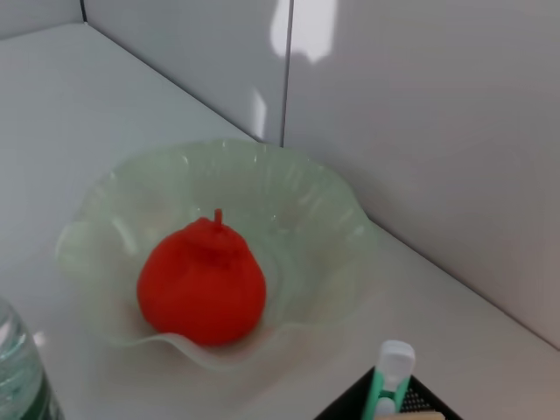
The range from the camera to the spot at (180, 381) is 0.350 metres.
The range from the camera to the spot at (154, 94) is 0.618 metres.
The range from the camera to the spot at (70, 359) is 0.357 metres.
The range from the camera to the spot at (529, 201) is 0.355 metres.
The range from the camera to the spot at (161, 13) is 0.596 metres.
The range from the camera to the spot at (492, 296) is 0.417 metres.
